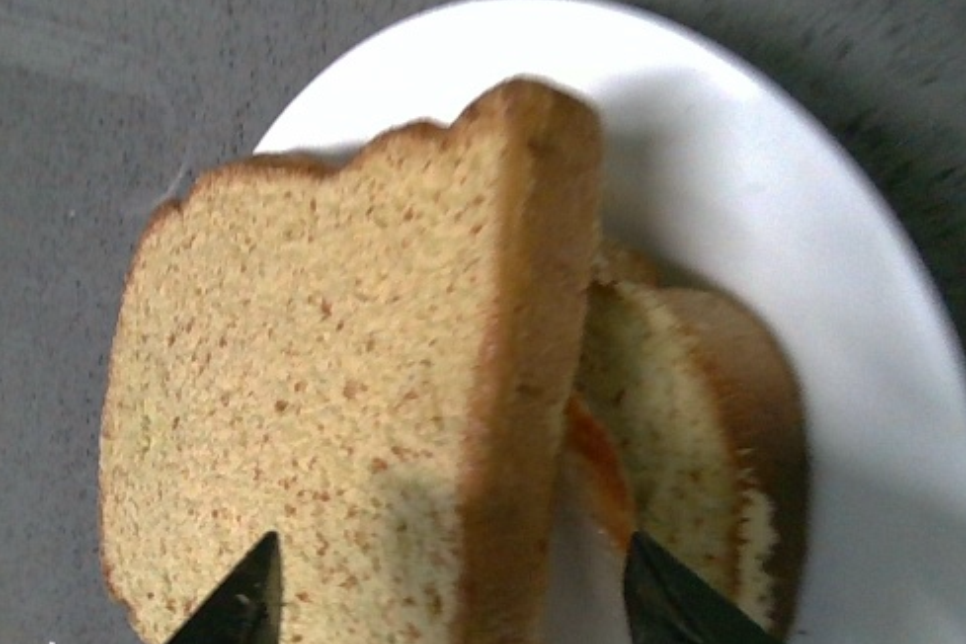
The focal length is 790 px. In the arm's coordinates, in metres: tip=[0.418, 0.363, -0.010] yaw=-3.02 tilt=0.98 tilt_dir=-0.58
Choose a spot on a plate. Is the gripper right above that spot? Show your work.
Plate: pixel (729, 184)
Going straight down, the gripper lands at: (457, 549)
Error right in the image ~ 0.018 m
Error up in the image ~ 0.052 m
Image right, in the arm's axes = (cos(yaw), sin(yaw)) = (cos(-3.02), sin(-3.02)) = (-0.993, -0.121)
Image up, in the arm's axes = (-sin(yaw), cos(yaw)) = (0.121, -0.993)
Move = error right * image right + error up * image up = 0.018 * (-0.993, -0.121) + 0.052 * (0.121, -0.993) = (-0.012, -0.054) m
Goal = tip + move = (0.418, 0.363) + (-0.012, -0.054) = (0.406, 0.309) m
Length of the move = sqrt((-0.012)**2 + (-0.054)**2) = 0.055 m
Lined up (within 0.02 m)? 0.055 >= 0.02, so no
